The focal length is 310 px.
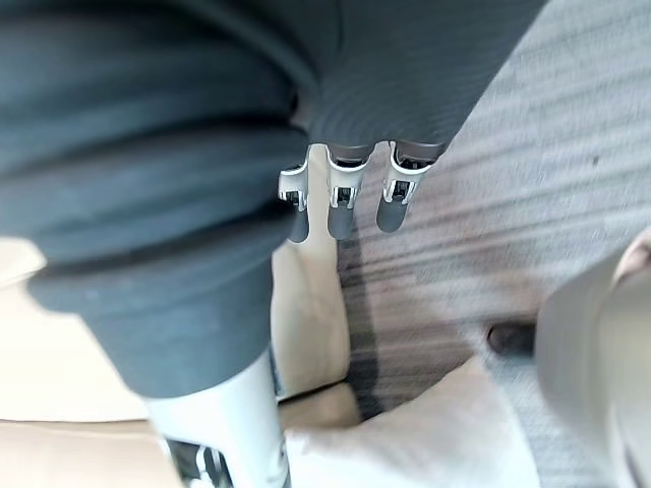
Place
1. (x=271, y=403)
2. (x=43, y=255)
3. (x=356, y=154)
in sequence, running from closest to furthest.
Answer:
(x=43, y=255), (x=271, y=403), (x=356, y=154)

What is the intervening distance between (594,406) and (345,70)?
11.20 inches

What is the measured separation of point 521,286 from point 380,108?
21.18 inches

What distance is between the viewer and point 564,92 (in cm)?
50.7

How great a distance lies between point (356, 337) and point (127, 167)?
0.595 m

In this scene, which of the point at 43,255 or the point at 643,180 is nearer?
the point at 43,255

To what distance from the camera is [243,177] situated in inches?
1.99

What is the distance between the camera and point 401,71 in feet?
0.198

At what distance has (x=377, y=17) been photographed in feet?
0.160

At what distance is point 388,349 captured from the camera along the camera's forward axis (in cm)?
57.3

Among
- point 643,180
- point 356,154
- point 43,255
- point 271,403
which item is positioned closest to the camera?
point 43,255

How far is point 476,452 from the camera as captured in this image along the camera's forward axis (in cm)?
33.0

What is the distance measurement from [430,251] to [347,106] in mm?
538

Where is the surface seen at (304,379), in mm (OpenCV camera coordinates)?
(-16, 151, 376)

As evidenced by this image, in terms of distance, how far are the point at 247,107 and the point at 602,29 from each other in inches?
29.49

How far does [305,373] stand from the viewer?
1.241 feet

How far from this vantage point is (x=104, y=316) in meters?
0.048

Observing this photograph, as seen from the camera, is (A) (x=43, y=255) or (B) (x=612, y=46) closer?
(A) (x=43, y=255)

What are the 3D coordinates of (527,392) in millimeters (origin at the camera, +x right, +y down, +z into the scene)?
(325, 211, 474)

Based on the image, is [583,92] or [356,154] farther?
[583,92]

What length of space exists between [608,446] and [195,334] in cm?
28.3

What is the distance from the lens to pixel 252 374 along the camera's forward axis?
0.201 feet

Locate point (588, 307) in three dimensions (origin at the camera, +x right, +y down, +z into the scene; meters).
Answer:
(0.209, 0.039, 0.236)
